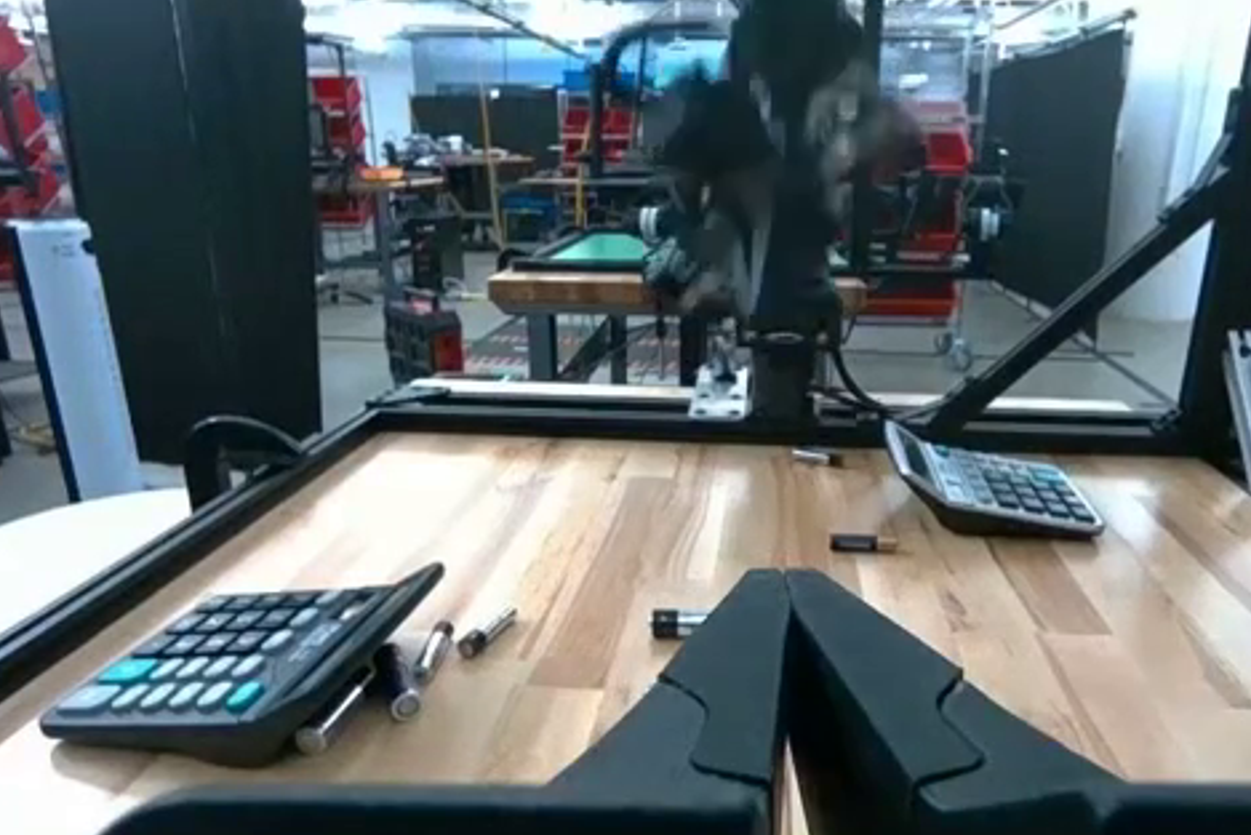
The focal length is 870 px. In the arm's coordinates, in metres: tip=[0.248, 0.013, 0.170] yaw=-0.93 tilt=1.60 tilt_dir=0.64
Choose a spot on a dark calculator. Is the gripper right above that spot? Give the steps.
Dark calculator: at (217, 689)
Going straight down, the gripper lands: below the picture
Error right in the picture ≈ -0.221 m
Error up in the picture ≈ 0.219 m
Picture right, in the arm's axes = (cos(yaw), sin(yaw)) = (cos(-0.93), sin(-0.93)) = (0.598, -0.802)
Picture up, in the arm's axes = (-sin(yaw), cos(yaw)) = (0.802, 0.598)
Move = error right × picture right + error up × picture up = -0.221 × (0.598, -0.802) + 0.219 × (0.802, 0.598) = (0.043, 0.308) m
New position = tip + move = (0.248, 0.013) + (0.043, 0.308) = (0.291, 0.321) m
Distance to move = √(0.043² + 0.308²) = 0.311 m
Lined up (within 0.02 m)? 0.311 ≥ 0.02, so no
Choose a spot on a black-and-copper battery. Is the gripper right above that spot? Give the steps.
Black-and-copper battery: at (668, 622)
Going straight down, the gripper lands: below the picture
Error right in the picture ≈ -0.034 m
Error up in the picture ≈ 0.315 m
Picture right, in the arm's axes = (cos(yaw), sin(yaw)) = (cos(-0.93), sin(-0.93)) = (0.598, -0.802)
Picture up, in the arm's axes = (-sin(yaw), cos(yaw)) = (0.802, 0.598)
Move = error right × picture right + error up × picture up = -0.034 × (0.598, -0.802) + 0.315 × (0.802, 0.598) = (0.232, 0.216) m
New position = tip + move = (0.248, 0.013) + (0.232, 0.216) = (0.480, 0.229) m
Distance to move = √(0.232² + 0.216²) = 0.317 m
Lined up (within 0.02 m)? 0.317 ≥ 0.02, so no
